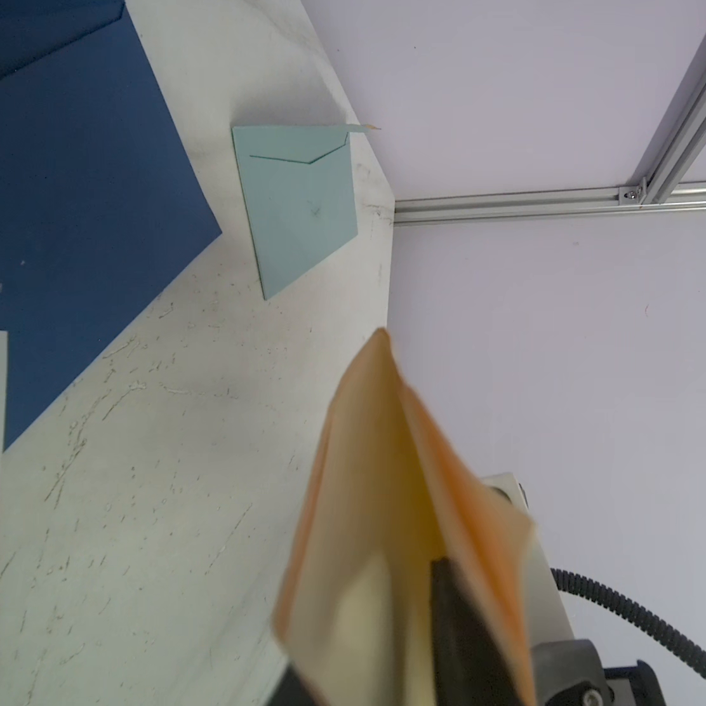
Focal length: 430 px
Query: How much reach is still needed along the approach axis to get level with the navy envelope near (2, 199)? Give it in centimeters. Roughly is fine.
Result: 9
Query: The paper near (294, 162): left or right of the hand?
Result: left
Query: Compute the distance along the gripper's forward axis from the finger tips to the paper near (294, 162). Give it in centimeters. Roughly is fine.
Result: 32
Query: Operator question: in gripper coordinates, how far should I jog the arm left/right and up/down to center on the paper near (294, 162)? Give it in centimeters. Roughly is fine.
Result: left 9, up 5
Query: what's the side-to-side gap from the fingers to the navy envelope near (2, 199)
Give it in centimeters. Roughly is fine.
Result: left 14
